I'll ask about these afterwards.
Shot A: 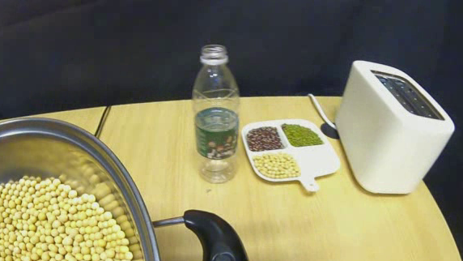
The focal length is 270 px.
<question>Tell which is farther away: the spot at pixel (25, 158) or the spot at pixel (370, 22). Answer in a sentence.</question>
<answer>Of the two, the spot at pixel (25, 158) and the spot at pixel (370, 22), the farther is the spot at pixel (370, 22).</answer>
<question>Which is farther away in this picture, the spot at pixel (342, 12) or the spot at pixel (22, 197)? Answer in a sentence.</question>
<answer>Of the spot at pixel (342, 12) and the spot at pixel (22, 197), the one farther from the camera is the spot at pixel (342, 12).</answer>
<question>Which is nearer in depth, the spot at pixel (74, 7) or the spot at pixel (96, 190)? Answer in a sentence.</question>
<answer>Out of the spot at pixel (74, 7) and the spot at pixel (96, 190), closest to the camera is the spot at pixel (96, 190).</answer>
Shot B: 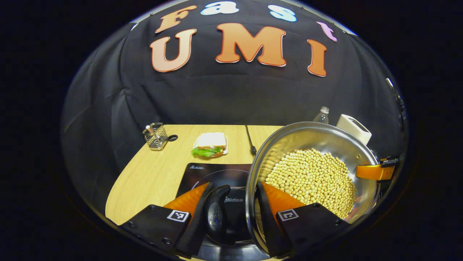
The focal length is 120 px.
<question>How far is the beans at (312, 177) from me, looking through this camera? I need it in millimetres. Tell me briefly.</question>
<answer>The depth of the beans at (312, 177) is 154 millimeters.</answer>
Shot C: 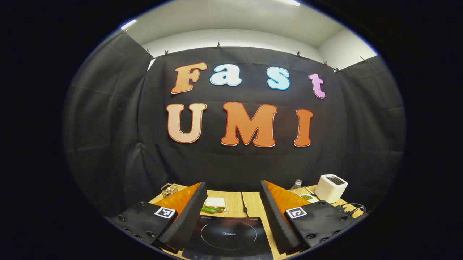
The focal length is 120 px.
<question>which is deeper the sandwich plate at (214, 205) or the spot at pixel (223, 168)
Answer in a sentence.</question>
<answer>Of the sandwich plate at (214, 205) and the spot at pixel (223, 168), the camera is farther from the spot at pixel (223, 168).</answer>
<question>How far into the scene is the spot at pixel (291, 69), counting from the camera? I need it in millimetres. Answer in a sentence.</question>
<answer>The estimated depth of the spot at pixel (291, 69) from the camera is 812 millimeters.</answer>
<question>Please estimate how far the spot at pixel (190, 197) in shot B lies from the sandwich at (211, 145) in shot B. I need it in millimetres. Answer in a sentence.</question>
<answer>The Euclidean distance from the spot at pixel (190, 197) in shot B to the sandwich at (211, 145) in shot B measures 341 millimeters.</answer>
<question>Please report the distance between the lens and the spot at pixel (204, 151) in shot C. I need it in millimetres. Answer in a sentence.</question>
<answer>The spot at pixel (204, 151) in shot C appears at a camera distance of 792 millimeters.</answer>
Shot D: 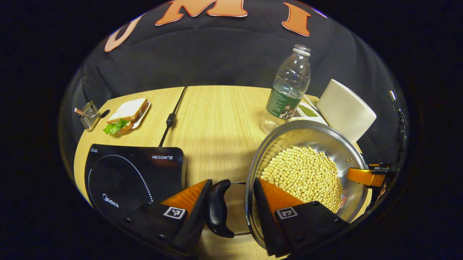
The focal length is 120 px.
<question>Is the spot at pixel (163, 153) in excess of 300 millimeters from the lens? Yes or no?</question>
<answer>No</answer>
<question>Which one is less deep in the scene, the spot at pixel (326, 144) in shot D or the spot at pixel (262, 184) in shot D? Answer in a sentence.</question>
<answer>Comparing how far the spot at pixel (326, 144) in shot D and the spot at pixel (262, 184) in shot D are from the camera, the nearer is the spot at pixel (262, 184) in shot D.</answer>
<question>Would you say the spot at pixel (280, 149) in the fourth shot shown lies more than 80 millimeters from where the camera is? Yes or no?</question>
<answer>Yes</answer>
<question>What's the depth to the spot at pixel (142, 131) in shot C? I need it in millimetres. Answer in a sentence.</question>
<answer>In camera coordinates, the spot at pixel (142, 131) in shot C has a depth of 767 millimeters.</answer>
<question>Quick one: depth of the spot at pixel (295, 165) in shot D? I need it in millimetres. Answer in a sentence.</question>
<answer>Looking through the camera, the spot at pixel (295, 165) in shot D is about 182 millimeters away.</answer>
